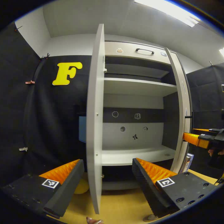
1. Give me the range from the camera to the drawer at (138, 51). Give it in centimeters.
approximately 46.1 cm
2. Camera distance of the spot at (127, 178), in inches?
approximately 19.0 in
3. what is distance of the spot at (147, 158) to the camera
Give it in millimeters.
approximately 451 mm
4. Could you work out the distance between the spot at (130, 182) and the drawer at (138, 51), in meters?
approximately 0.867 m
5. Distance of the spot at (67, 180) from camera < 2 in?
no
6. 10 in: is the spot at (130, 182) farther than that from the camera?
yes
